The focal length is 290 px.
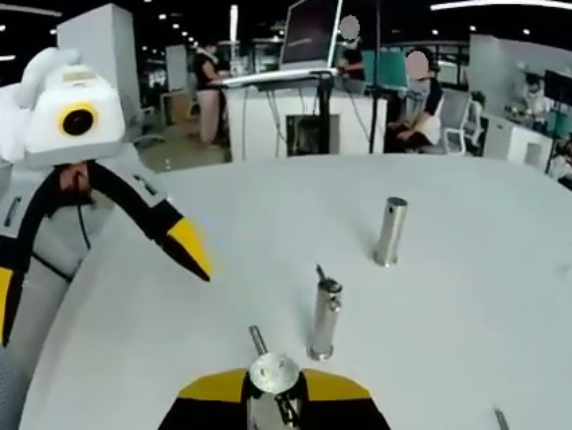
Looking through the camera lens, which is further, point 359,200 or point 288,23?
point 288,23

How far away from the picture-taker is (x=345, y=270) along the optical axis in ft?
0.846

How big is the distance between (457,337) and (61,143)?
0.323m

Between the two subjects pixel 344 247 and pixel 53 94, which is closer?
pixel 53 94

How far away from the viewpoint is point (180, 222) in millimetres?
202

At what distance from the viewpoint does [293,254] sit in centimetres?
28.0

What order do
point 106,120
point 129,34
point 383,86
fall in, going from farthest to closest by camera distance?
1. point 129,34
2. point 383,86
3. point 106,120

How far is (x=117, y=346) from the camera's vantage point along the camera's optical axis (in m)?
0.172

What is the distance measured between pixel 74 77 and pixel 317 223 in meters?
0.285

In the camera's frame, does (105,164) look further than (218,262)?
No

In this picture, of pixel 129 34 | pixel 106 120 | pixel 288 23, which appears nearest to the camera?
pixel 106 120

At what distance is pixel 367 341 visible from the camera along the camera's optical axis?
186mm

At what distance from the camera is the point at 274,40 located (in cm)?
417.8

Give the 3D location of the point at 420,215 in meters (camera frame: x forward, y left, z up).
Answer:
(0.359, -0.184, 0.003)

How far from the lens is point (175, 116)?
454.9cm

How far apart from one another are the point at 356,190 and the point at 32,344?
17.91 inches

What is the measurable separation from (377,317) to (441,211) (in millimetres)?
242

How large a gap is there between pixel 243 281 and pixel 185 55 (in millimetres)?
5130

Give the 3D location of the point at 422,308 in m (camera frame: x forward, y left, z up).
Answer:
(0.212, -0.117, -0.075)

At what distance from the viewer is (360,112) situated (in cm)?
195.6

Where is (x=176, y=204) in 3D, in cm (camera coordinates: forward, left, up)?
(38.5, 15.4, 1.7)

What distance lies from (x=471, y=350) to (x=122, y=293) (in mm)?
303

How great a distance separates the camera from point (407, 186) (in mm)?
450
